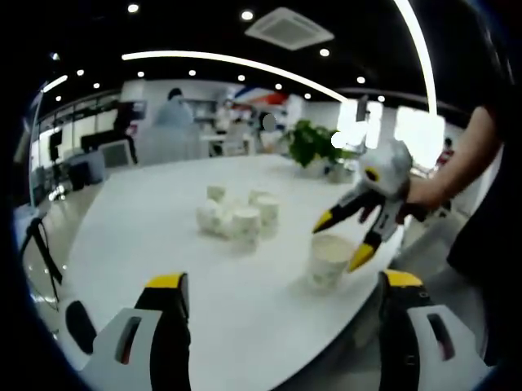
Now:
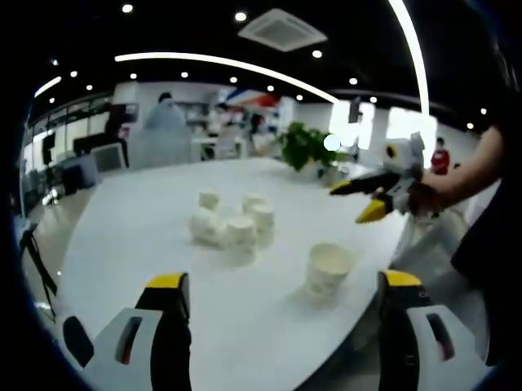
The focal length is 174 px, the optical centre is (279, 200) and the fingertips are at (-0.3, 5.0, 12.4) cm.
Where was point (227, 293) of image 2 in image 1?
[230, 282]
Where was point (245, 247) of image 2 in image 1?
[249, 237]
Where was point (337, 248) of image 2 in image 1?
[338, 239]
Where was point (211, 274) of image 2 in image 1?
[215, 264]
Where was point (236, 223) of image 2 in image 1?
[242, 213]
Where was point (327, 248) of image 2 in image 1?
[329, 239]
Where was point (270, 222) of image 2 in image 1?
[274, 214]
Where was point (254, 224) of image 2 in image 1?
[259, 214]
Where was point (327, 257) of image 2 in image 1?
[328, 246]
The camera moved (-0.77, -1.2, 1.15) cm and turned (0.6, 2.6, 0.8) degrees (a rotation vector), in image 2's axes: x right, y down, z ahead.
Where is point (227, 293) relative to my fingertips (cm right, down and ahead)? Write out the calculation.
In image 1: (230, 282)
Lens distortion: too large to triangulate
Estimated depth ≈ 24.5 cm
Right of the camera ≈ -8.3 cm
Down from the camera ≈ 15.2 cm
From the fingertips = (right, down, depth) - fingertips = (-8.3, 15.2, 24.5) - (-0.3, 5.0, 12.4) = (-8.0, 10.2, 12.1) cm
Would closing now pinch that exact spot? no
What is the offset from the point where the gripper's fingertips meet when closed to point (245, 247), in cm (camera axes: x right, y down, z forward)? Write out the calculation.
In image 1: (249, 237)
Lens distortion: small
Corrected for the turn = (249, 237) rotated by (-0.6, -2.6, -0.8) degrees = (241, 240)
Shift in y = 240 - 247 = -7 px, too small to triangulate
Estimated depth ≈ 30.1 cm
Right of the camera ≈ -6.1 cm
Down from the camera ≈ 8.4 cm
From the fingertips = (right, down, depth) - fingertips = (-6.1, 8.4, 30.1) - (-0.3, 5.0, 12.4) = (-5.8, 3.4, 17.7) cm
Would closing now pinch that exact spot? no
